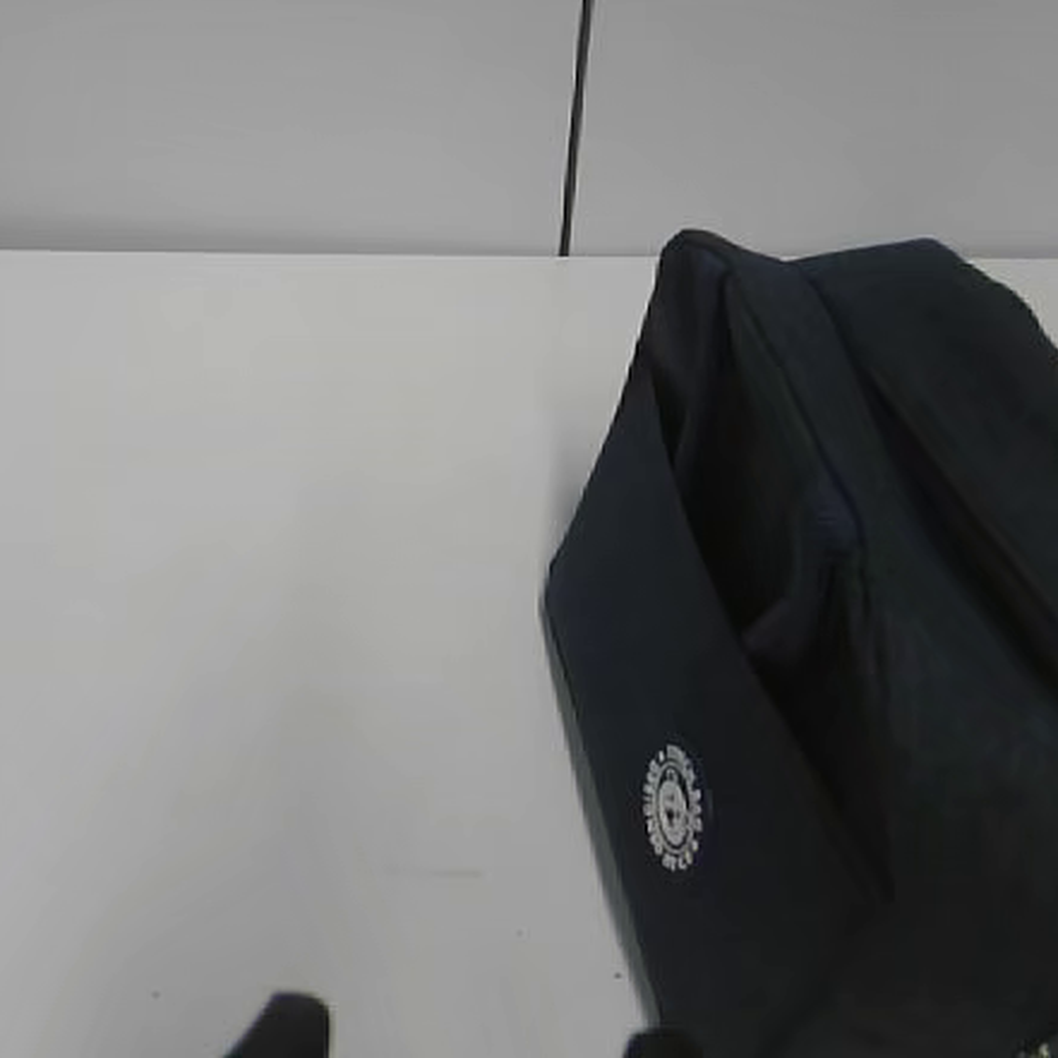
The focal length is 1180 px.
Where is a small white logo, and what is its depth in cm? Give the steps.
Location: (680, 807)
Edge pixels: (672, 744), (672, 872)
Size in pixels = 872 - 744 = 128 px
Actual size: about 3.6 cm
Distance from the camera = focal length * actual size / size in pixels = 1180 * 3.6 / 128 = 33.2 cm
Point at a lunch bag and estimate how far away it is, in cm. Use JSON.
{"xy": [891, 653], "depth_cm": 26.8}
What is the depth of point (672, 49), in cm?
59.8
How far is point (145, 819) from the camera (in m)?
0.389
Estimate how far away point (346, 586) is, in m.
0.466
